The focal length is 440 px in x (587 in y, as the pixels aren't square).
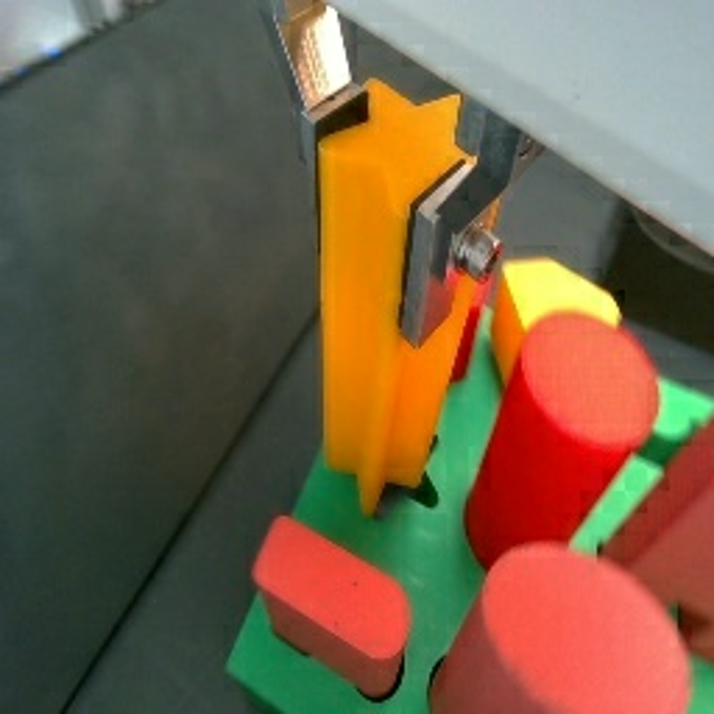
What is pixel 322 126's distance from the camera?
0.13 meters

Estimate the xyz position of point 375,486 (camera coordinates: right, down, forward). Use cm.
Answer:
(1.3, 4.8, 22.1)

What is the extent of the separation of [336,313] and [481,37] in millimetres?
98

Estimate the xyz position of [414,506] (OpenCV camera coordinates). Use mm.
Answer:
(36, 61, 242)

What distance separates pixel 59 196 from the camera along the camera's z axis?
0.839 feet

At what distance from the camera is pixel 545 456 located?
15.9 cm

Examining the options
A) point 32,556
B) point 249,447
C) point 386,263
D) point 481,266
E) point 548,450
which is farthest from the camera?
point 249,447

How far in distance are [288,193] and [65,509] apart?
23.6cm

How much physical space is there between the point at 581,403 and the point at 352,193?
0.10m

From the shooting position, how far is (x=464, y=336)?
0.26m

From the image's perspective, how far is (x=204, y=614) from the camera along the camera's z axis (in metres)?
0.26

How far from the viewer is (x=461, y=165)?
12.4 centimetres

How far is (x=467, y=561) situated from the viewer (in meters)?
0.23

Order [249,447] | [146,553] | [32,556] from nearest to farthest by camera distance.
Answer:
1. [32,556]
2. [146,553]
3. [249,447]

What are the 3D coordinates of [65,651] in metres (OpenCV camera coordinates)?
(-0.155, 0.119, 0.236)

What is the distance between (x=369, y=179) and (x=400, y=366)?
0.06m

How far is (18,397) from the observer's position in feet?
0.76

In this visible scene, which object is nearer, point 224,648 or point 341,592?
point 341,592

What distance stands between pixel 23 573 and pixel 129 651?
0.07m

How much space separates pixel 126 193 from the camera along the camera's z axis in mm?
281

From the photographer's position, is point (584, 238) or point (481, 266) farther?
point (584, 238)

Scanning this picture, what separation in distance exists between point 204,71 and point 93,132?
9.5 centimetres

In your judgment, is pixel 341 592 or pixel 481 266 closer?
pixel 481 266
